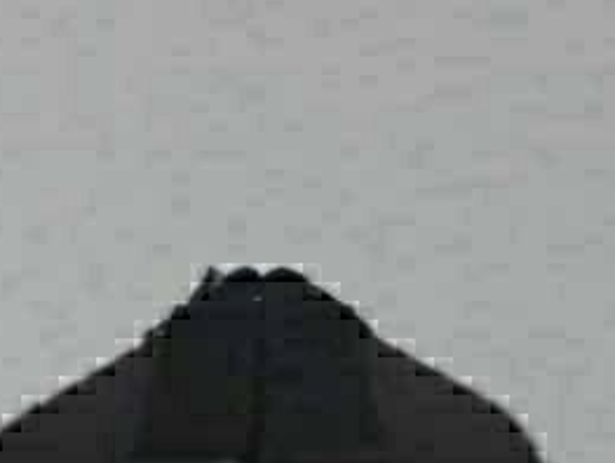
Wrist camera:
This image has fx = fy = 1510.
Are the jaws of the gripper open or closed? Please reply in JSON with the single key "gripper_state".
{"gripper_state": "closed"}
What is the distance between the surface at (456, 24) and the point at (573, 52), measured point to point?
about 1.9in
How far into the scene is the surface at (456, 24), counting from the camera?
about 22.6in
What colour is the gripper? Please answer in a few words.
Black.
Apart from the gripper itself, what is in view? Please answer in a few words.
Only a plain grey surface.
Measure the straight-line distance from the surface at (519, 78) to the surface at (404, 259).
about 3.4in
